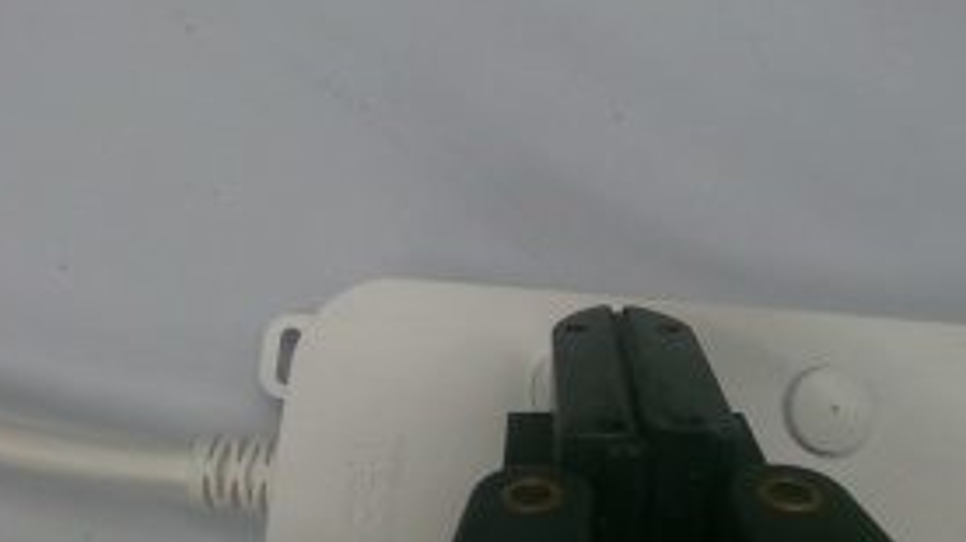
Q: Would you mind estimating how wide the round button at (831, 407) is? Give it in cm.
A: Somewhere near 1.5 centimetres.
Q: What's the camera depth reading for the white power strip at (876, 428)? Give it in cm.
A: I'd say 12.8 centimetres.
